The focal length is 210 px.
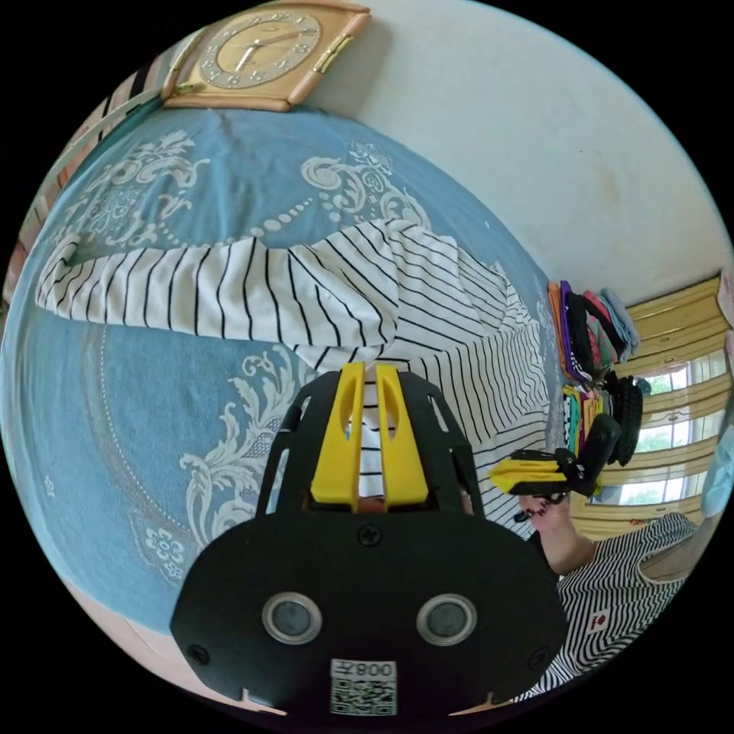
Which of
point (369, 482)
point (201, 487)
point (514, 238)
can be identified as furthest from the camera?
point (514, 238)

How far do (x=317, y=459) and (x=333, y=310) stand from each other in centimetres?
18.7

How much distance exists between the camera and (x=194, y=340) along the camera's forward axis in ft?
0.54

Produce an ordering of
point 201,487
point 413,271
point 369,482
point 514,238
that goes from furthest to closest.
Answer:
point 514,238 > point 413,271 > point 369,482 > point 201,487

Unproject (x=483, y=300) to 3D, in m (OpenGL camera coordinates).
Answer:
(0.250, 0.163, -0.422)

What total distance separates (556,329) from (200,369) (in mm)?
1173

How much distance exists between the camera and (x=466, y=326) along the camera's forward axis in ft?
1.19

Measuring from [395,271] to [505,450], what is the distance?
1.332ft

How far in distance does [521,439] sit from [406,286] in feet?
1.44

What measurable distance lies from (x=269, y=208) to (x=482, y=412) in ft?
1.54

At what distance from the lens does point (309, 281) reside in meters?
0.23

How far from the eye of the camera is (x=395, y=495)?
0.06 meters

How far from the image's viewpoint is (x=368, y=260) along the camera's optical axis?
275mm

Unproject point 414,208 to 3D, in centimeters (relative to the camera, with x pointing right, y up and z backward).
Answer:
(9.4, 35.1, -37.1)

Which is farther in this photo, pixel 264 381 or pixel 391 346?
pixel 391 346

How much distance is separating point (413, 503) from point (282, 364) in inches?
7.31

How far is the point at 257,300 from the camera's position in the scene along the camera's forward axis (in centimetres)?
18.7

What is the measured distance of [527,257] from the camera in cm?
76.6

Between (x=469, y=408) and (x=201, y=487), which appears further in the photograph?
(x=469, y=408)

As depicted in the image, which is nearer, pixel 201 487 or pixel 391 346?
pixel 201 487

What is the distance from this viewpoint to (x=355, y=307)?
9.17 inches

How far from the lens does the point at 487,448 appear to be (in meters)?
0.35

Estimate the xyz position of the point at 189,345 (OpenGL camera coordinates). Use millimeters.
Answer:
(-175, 28, -163)
